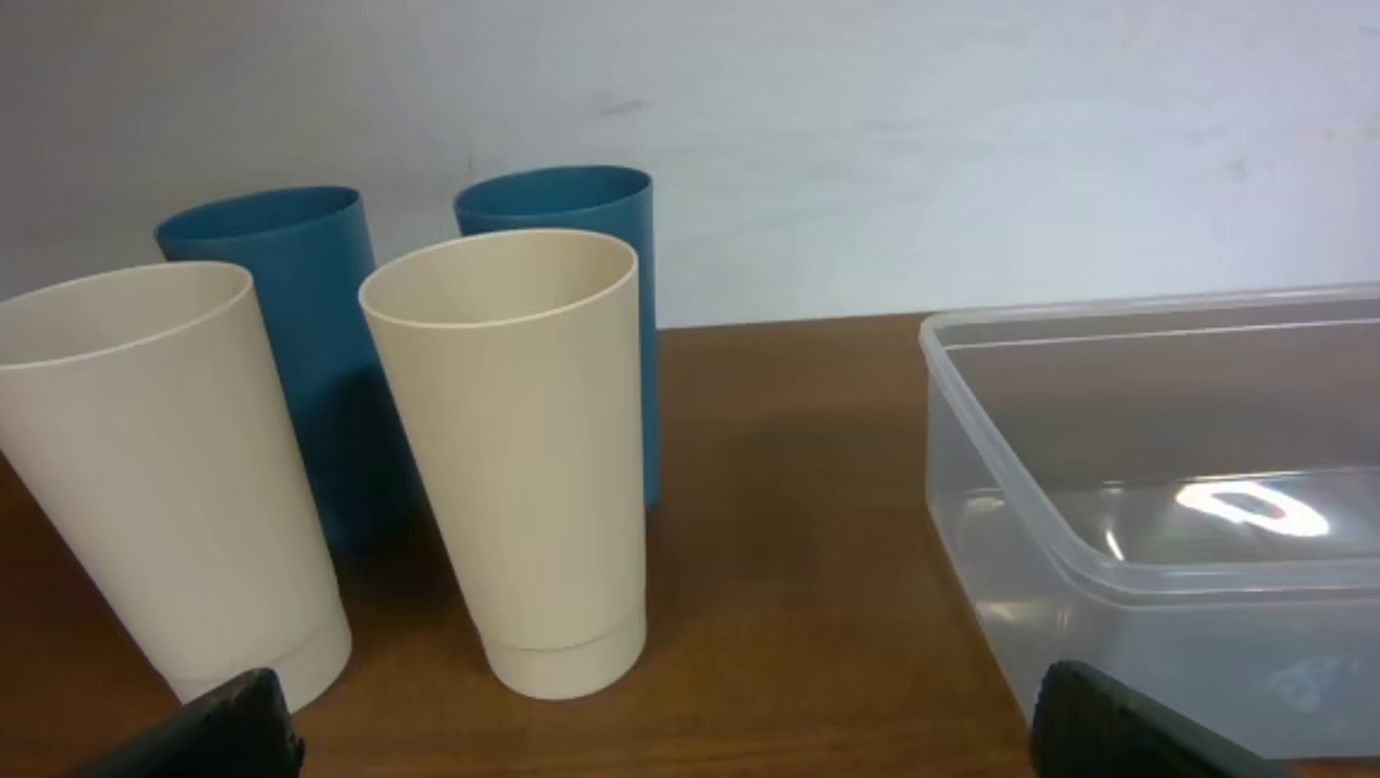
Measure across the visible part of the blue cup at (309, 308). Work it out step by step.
Physical size ≈ 17.0 cm
Opposite edges: (246, 196), (417, 496)
Size in pixels = sqrt((417 - 246)^2 + (496 - 196)^2) = 345 px
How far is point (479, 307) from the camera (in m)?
0.293
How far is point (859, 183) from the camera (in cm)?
57.0
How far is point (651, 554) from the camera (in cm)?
38.5
